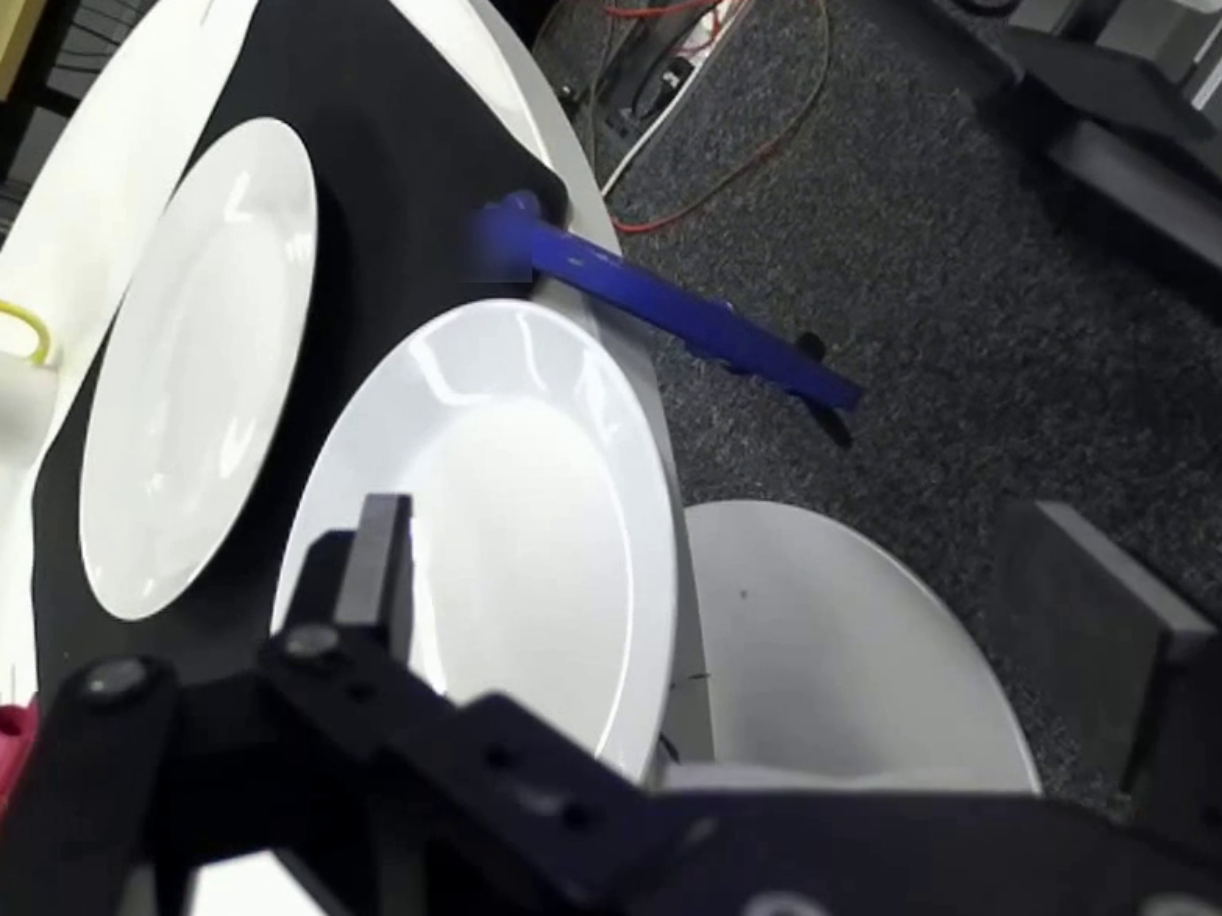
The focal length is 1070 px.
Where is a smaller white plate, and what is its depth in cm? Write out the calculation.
Location: (213, 312)
Edge pixels: (120, 618), (274, 118)
Size in pixels = sqrt((274 - 120)^2 + (618 - 118)^2) = 523 px
True size: about 23.9 cm
Distance = focal length * true size / size in pixels = 1070 * 23.9 / 523 = 48.9 cm
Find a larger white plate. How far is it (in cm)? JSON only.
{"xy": [489, 425], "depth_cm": 33.7}
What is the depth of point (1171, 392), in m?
0.874
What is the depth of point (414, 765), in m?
0.091
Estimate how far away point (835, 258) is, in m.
1.176
